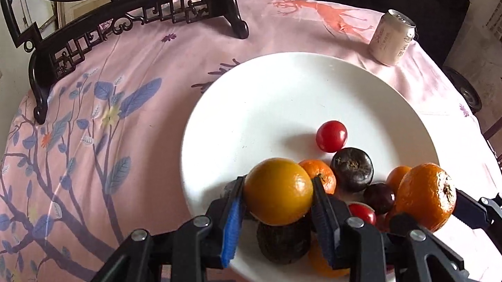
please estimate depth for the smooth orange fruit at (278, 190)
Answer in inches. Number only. 3.8
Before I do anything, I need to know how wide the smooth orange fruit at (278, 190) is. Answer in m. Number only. 0.034
